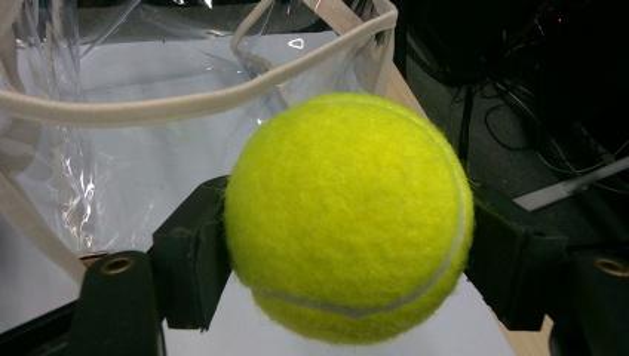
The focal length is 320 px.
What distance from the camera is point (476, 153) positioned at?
1403 millimetres

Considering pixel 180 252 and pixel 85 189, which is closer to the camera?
pixel 180 252

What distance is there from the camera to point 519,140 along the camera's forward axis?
1.52m

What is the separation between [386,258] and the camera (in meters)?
0.07

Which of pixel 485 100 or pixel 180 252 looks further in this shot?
pixel 485 100

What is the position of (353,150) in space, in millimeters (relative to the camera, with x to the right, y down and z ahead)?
(9, -6, 73)

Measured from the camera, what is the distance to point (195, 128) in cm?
35.6

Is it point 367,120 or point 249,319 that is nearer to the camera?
point 367,120

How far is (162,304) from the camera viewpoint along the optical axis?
2.74 inches

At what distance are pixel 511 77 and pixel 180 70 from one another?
1860 mm

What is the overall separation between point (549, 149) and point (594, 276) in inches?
72.02

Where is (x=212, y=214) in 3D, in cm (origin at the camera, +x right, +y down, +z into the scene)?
(-2.4, 0.9, 7.7)

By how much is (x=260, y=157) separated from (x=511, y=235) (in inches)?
2.36

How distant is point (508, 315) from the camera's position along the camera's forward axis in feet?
0.24

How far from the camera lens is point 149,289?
0.06 meters

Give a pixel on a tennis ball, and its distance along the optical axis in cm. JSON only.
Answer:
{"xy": [349, 215], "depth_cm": 6.9}

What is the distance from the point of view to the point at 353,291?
0.222ft

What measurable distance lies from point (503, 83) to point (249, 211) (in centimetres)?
196.3
